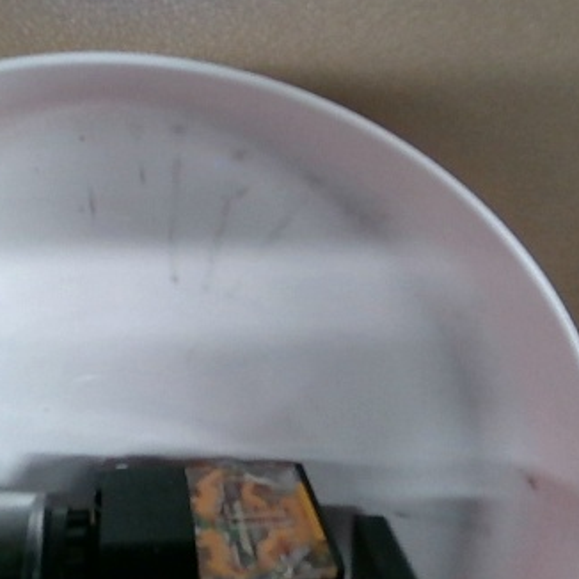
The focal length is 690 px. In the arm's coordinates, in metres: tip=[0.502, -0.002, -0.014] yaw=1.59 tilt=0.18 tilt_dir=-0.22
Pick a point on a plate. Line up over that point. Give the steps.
Plate: at (34, 267)
Where the gripper would land: (174, 537)
Error right in the picture ≈ -0.024 m
Error up in the picture ≈ 0.070 m
Picture right, in the arm's axes = (cos(yaw), sin(yaw)) = (cos(1.59), sin(1.59)) = (-0.019, 1.000)
Picture up, in the arm's axes = (-sin(yaw), cos(yaw)) = (-1.000, -0.019)
Move = error right * picture right + error up * picture up = -0.024 * (-0.019, 1.000) + 0.070 * (-1.000, -0.019) = (-0.070, -0.025) m
Goal = tip + move = (0.502, -0.002) + (-0.070, -0.025) = (0.432, -0.027) m
Length of the move = sqrt((-0.070)^2 + (-0.025)^2) = 0.074 m
Lined up to begin with (within 0.02 m)? 0.074 >= 0.02, so no
